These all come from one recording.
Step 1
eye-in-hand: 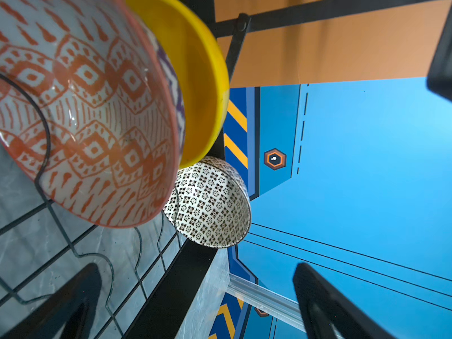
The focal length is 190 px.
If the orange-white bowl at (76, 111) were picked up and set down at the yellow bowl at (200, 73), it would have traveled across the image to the right.
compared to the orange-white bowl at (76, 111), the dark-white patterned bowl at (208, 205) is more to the right in this shot.
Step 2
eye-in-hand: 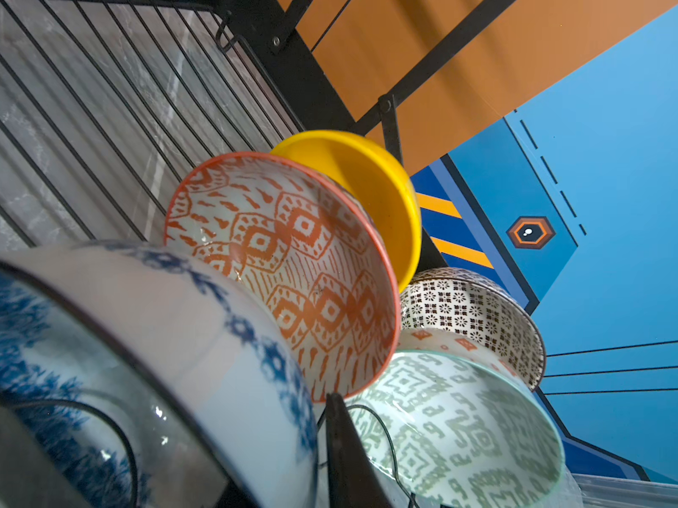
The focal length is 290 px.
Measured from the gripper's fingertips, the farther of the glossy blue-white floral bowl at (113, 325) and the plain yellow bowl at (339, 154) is the plain yellow bowl.
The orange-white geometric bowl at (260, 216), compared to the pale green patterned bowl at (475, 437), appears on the left side in the image.
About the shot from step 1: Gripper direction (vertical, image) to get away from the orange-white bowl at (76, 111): down.
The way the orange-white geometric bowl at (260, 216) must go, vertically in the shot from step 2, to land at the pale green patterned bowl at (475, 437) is down.
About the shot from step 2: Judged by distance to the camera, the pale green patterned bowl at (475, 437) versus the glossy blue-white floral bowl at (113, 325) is farther.
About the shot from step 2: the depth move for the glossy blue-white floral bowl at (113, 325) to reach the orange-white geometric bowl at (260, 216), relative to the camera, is farther
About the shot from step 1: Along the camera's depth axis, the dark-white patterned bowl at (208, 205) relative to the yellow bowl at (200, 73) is farther.
